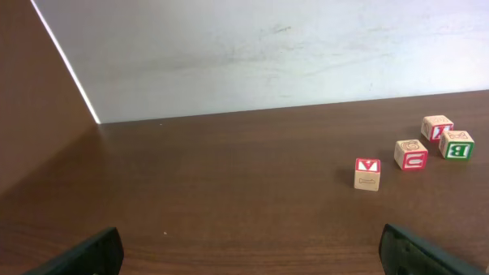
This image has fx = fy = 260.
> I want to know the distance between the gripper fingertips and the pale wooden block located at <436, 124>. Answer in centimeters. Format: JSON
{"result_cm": 42.9}
